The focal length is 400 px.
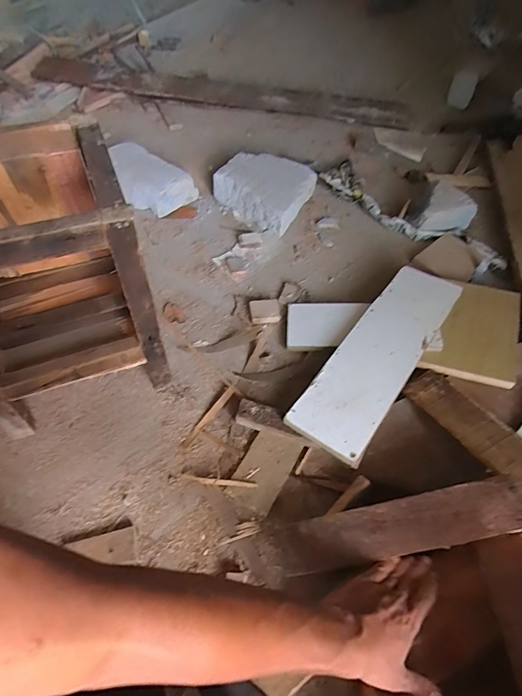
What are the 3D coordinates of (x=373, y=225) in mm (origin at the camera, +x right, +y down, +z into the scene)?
(259, -282, 915)

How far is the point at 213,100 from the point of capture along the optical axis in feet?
3.788

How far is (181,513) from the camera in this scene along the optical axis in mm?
567

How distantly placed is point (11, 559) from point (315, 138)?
1.189 metres

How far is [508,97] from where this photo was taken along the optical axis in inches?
48.72

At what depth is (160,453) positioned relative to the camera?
24.05 inches

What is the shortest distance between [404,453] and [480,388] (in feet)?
0.589

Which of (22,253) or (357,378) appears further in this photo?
(357,378)

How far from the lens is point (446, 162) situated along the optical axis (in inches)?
43.41

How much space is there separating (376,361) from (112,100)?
3.626ft

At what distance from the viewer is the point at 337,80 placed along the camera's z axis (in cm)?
127.9

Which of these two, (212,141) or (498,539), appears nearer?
(498,539)

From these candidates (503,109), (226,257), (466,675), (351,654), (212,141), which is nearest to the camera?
(351,654)

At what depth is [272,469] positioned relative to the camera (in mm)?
596

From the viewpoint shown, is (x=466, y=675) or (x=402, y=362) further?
(x=402, y=362)

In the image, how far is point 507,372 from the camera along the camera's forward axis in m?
0.674

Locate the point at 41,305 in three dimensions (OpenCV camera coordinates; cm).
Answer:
(-35.5, -6.9, 64.5)

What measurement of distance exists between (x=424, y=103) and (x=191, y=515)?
4.398 feet

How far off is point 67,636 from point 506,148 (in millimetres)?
1324

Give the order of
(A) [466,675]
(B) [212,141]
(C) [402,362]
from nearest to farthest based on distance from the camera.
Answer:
(A) [466,675] → (C) [402,362] → (B) [212,141]

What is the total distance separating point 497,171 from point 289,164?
1.800 ft

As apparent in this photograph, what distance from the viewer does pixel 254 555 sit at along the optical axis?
544mm

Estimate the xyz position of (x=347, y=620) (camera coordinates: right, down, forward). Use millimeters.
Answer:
(83, 261, 383)
